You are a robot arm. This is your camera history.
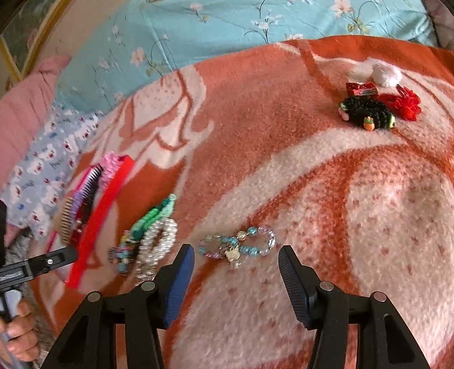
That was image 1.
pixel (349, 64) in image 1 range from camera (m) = 0.26
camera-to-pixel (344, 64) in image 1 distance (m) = 0.27
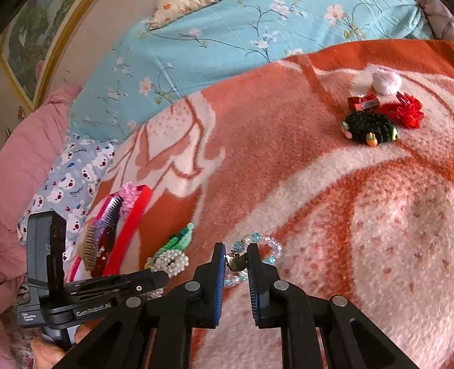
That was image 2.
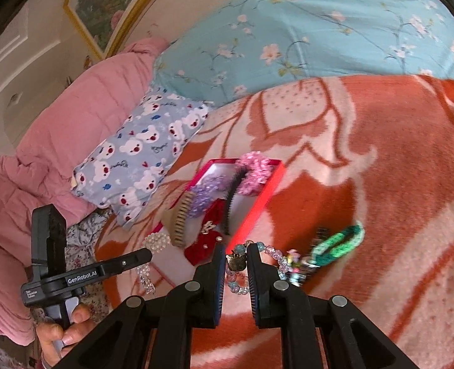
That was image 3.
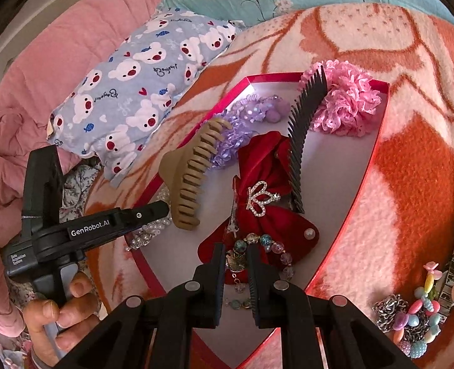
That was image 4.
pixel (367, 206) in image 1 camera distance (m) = 0.13
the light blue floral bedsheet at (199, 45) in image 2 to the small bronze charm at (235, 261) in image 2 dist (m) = 0.53
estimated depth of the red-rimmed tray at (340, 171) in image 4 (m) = 0.14
